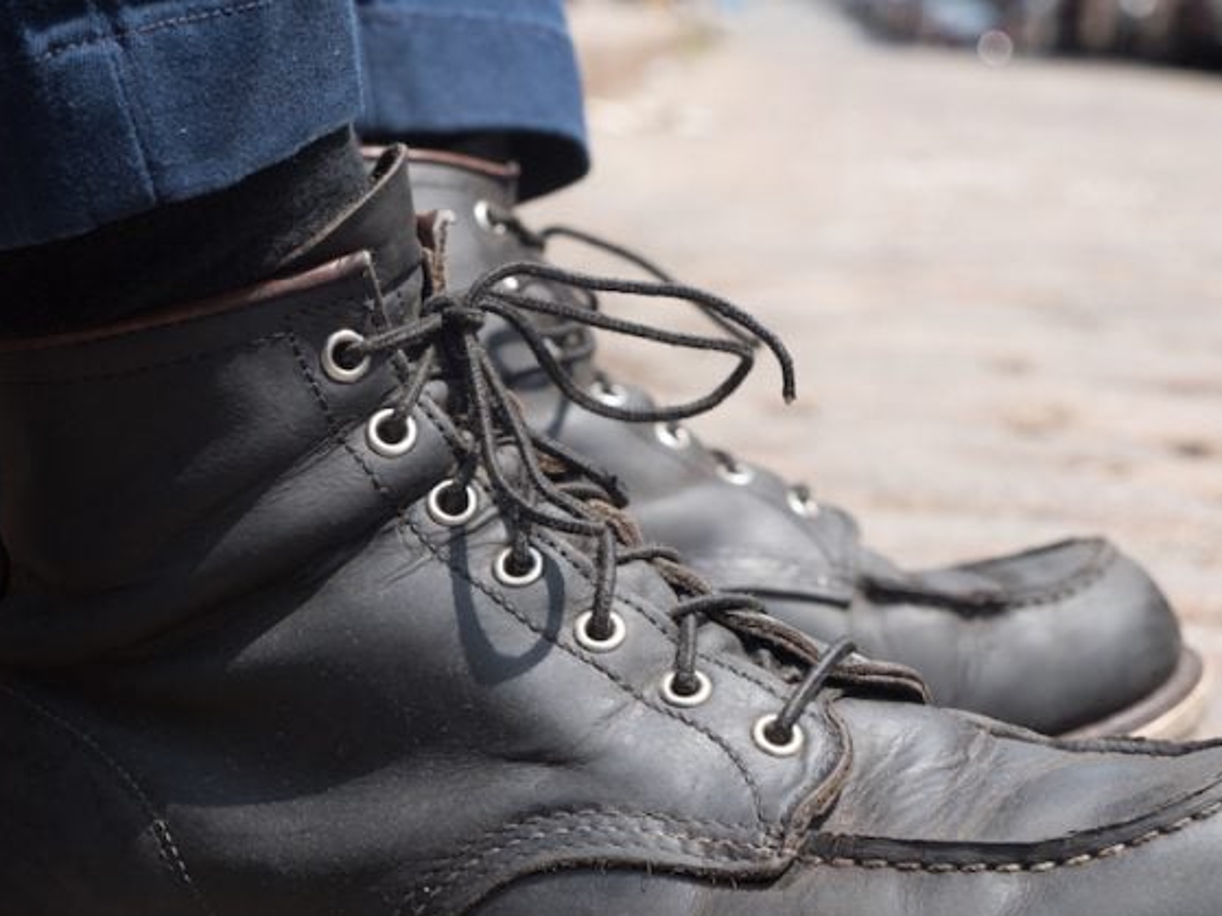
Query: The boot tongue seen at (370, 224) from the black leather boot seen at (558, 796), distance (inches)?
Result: About 4.8 inches.
